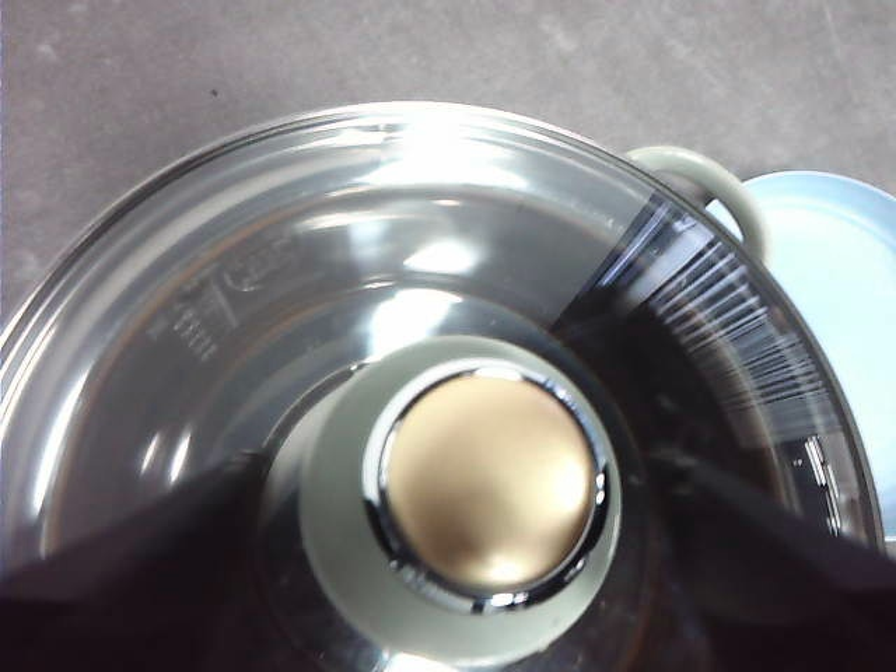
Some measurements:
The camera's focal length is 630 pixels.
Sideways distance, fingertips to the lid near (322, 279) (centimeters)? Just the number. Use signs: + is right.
-4.2
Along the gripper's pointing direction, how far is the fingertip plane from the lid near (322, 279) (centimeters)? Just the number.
7.5
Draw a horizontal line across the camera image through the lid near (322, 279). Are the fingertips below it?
yes
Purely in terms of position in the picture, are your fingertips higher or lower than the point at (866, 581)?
higher
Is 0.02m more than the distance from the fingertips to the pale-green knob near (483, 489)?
no
